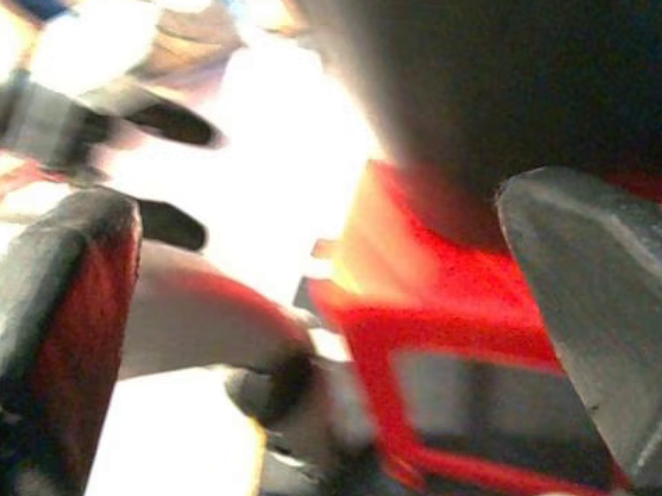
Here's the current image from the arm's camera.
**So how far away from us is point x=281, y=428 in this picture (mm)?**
approximately 522 mm

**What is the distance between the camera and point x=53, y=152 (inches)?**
approximately 12.8 in

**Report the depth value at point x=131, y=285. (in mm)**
approximately 96 mm

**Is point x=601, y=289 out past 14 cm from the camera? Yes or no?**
no

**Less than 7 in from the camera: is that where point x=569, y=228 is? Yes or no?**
yes

